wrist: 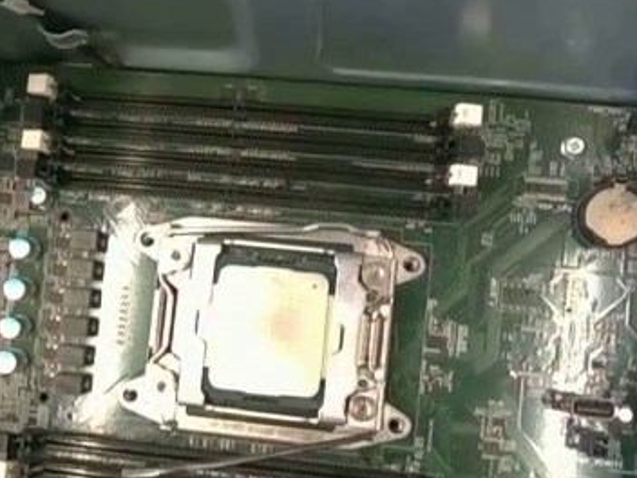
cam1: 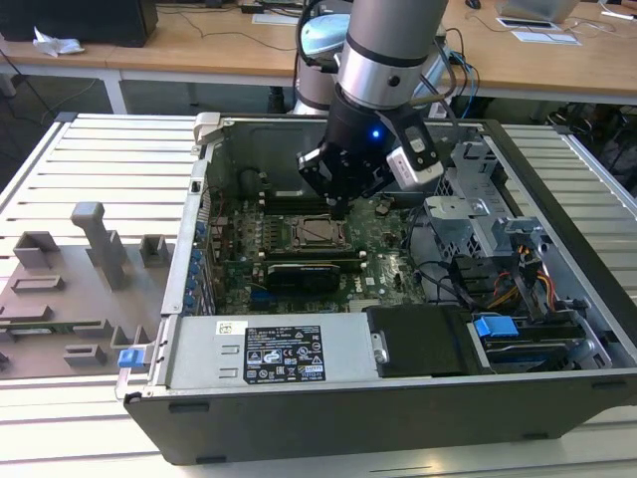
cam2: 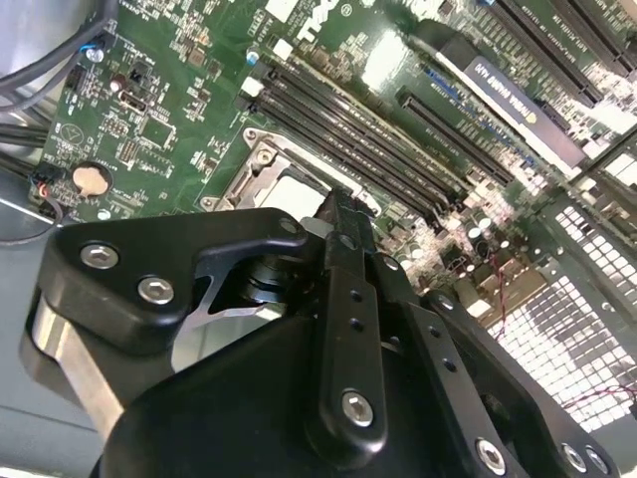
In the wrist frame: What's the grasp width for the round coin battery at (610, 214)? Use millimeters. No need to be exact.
approx. 23 mm
